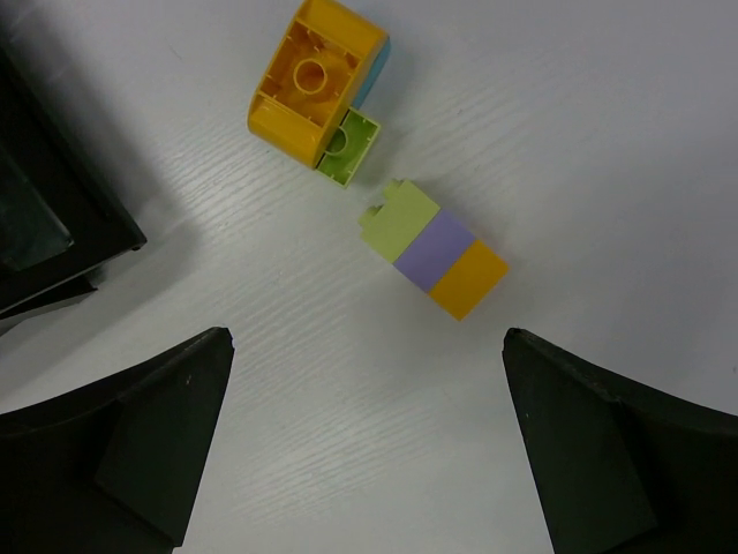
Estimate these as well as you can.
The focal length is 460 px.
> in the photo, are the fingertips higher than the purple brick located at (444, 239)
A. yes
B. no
B. no
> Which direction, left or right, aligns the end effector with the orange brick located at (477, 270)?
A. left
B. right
B. right
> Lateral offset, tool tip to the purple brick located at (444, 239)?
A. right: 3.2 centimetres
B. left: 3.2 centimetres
A. right: 3.2 centimetres
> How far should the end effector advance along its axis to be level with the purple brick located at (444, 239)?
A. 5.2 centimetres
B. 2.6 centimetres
A. 5.2 centimetres
